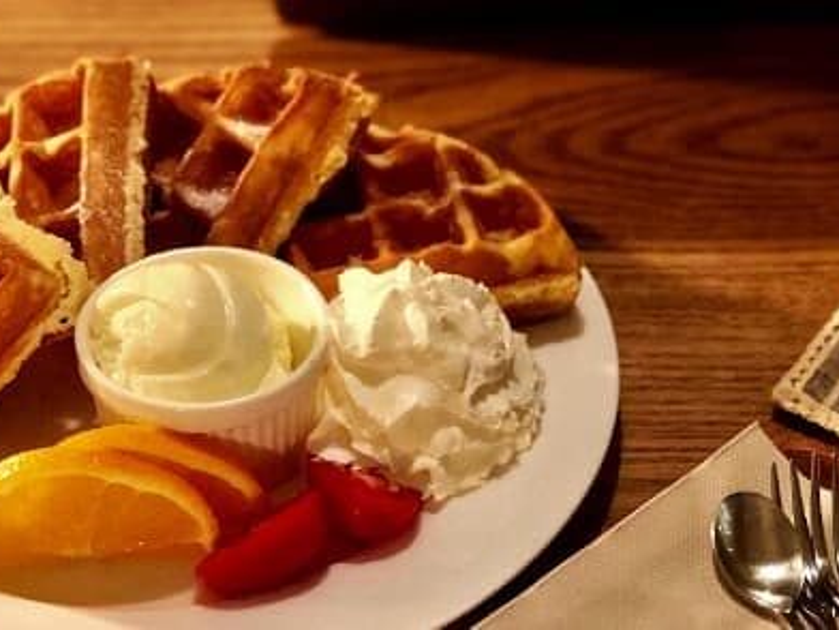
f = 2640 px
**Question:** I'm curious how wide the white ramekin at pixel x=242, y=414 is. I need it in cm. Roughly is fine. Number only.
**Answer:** 7

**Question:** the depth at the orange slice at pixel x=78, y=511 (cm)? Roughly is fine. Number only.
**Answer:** 70

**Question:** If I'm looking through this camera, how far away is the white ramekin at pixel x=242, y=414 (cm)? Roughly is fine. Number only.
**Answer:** 71

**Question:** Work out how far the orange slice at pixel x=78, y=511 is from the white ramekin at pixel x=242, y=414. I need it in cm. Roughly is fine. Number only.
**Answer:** 5

